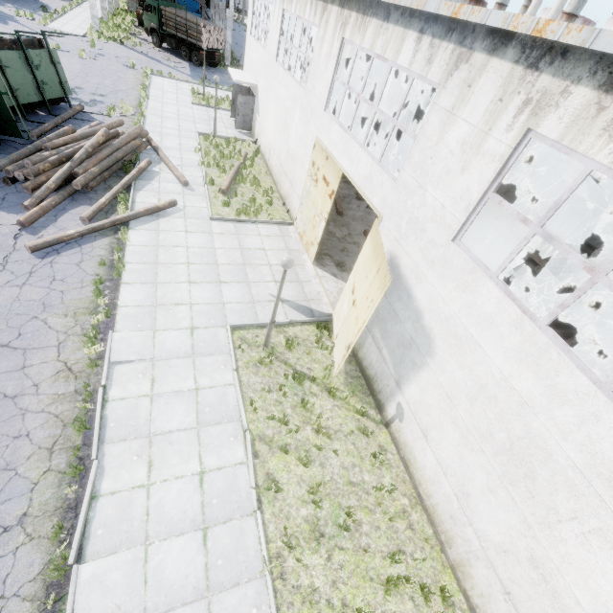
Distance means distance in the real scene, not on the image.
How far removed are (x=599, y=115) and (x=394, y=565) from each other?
8.33 metres

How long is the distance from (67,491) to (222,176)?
14495 millimetres

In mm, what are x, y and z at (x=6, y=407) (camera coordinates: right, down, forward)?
(-6379, 2147, 6512)

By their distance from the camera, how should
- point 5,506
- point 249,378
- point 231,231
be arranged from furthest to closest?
point 231,231 → point 249,378 → point 5,506

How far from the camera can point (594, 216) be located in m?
16.9

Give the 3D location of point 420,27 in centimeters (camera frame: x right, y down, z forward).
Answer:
(249, -606, 666)

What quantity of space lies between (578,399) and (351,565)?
16.9ft

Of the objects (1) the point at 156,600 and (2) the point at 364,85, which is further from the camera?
(2) the point at 364,85

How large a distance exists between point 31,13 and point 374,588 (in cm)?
4849

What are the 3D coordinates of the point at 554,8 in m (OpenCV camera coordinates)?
(59.27, -71.43, 73.38)

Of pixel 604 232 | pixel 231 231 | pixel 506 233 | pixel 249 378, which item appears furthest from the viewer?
pixel 604 232

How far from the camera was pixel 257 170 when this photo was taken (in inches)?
706

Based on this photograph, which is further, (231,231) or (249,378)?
(231,231)

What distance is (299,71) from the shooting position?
24.5 m

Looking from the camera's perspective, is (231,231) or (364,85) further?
(231,231)

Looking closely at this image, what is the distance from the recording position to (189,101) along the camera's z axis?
2359 cm

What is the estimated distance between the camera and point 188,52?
104ft

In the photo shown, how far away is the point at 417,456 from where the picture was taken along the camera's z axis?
730 centimetres

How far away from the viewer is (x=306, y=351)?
9562 millimetres

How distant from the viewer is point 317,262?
1280cm

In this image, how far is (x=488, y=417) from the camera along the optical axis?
554 cm

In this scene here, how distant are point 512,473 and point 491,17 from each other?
24.0 ft

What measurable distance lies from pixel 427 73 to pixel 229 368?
8.40m
